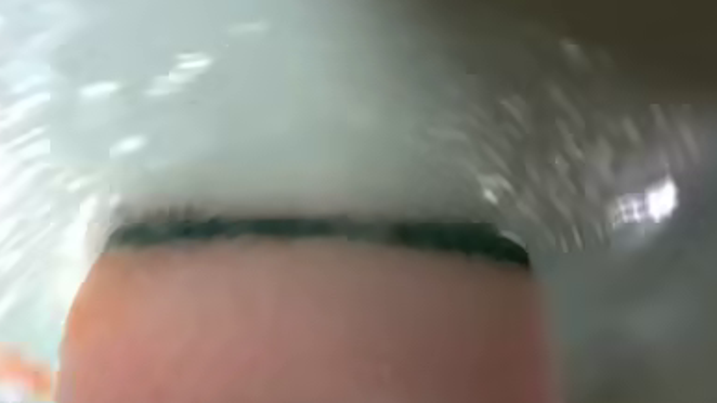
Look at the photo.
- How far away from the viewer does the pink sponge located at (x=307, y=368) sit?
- Approx. 7.7 cm
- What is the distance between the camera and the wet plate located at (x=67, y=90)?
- Approx. 6.3 cm
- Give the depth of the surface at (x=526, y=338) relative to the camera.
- Approx. 8.8 cm
